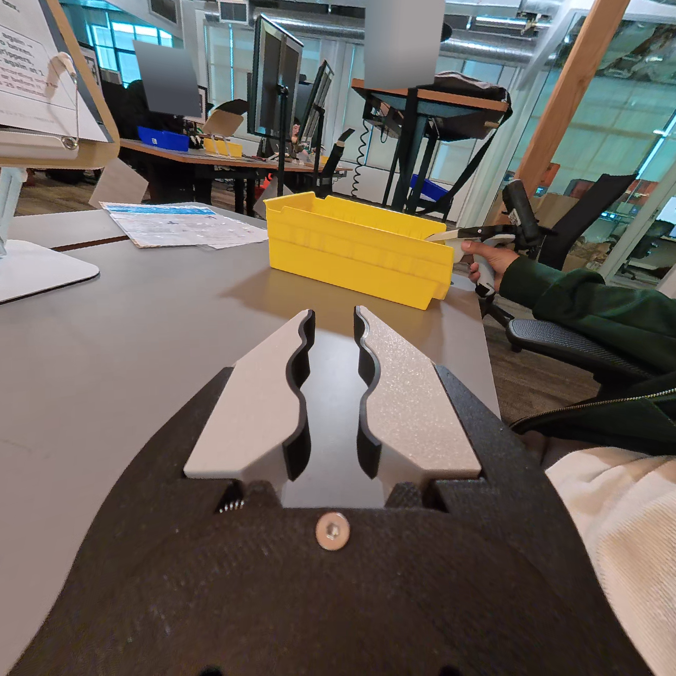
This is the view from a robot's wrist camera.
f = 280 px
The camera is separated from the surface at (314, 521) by 5.1 cm.
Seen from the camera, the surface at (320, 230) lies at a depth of 41.1 cm.
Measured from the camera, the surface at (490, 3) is 353.8 cm away.
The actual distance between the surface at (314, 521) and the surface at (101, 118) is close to 45.0 cm.
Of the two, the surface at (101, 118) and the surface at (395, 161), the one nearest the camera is the surface at (101, 118).
